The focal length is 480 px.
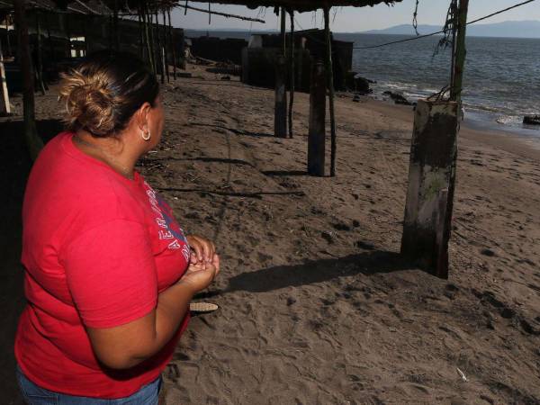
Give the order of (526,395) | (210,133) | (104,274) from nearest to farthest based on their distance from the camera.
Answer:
1. (104,274)
2. (526,395)
3. (210,133)

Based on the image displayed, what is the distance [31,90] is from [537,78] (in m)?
53.6

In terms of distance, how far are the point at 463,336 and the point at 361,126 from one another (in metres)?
11.2

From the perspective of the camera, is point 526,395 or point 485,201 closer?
point 526,395

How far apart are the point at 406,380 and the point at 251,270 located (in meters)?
1.95

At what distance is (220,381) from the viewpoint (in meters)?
3.38

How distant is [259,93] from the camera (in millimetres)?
19297

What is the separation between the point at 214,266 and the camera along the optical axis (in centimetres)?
167

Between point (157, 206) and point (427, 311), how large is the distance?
3.57 meters

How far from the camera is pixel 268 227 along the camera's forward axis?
19.6 feet

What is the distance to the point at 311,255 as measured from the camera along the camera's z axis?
5355 mm

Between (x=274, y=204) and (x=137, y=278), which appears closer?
(x=137, y=278)

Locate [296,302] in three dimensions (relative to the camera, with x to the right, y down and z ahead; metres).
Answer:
(0.25, 0.93, 4.42)

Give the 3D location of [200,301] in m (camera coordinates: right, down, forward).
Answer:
(-0.62, 0.89, 4.28)

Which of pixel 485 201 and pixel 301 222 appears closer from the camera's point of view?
pixel 301 222

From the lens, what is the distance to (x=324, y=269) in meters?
5.07

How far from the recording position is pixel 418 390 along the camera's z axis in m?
3.40

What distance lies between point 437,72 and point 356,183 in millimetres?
54214

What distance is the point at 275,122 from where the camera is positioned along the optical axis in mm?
10844

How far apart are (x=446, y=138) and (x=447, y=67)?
2647 inches

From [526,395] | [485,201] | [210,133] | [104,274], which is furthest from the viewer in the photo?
[210,133]

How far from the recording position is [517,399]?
11.2ft

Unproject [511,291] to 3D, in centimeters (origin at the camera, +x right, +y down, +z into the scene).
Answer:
(256, 94, 508)
